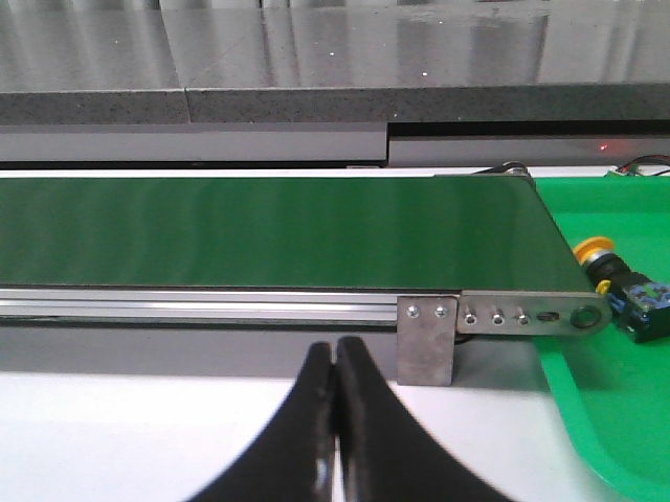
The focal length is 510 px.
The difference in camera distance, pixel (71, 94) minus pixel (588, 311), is twenty-nine centimetres.
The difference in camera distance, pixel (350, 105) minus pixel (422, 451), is forty-nine centimetres.
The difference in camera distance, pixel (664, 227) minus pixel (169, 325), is nine centimetres.
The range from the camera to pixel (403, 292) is twenty-nine centimetres.
